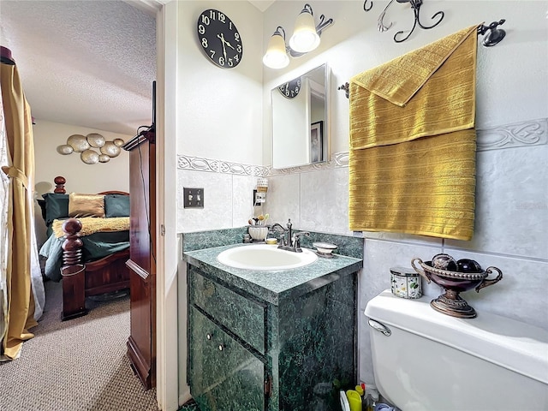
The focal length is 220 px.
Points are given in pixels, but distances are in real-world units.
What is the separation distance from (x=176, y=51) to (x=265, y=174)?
2.67 ft

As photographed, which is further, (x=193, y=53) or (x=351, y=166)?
(x=193, y=53)

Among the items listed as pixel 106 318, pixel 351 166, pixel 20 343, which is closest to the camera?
pixel 351 166

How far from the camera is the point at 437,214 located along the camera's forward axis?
2.53 ft

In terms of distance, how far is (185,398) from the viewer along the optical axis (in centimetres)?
117

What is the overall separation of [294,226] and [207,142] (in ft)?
2.29

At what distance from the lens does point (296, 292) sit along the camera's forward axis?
2.33 ft

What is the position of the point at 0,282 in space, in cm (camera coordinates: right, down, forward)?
(-166, 47, 135)

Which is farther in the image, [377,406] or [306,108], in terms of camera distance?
[306,108]

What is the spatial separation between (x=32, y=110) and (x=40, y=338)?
290 cm

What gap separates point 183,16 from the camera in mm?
1161

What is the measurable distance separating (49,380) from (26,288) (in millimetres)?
674

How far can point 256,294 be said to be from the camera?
2.38 feet

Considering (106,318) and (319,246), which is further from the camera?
(106,318)

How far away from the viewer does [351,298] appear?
1012 millimetres

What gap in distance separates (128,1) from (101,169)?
3516mm

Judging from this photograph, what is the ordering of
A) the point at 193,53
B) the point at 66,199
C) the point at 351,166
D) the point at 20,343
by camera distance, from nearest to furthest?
the point at 351,166
the point at 193,53
the point at 20,343
the point at 66,199

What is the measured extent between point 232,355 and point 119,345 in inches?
53.0

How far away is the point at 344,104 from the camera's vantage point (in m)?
1.12

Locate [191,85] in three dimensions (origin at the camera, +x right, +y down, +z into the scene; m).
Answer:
(-0.44, -0.64, 1.19)

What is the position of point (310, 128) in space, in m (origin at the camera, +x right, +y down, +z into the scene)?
(0.21, -0.44, 1.25)

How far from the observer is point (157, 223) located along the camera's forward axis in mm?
1143

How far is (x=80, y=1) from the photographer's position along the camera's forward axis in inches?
51.1
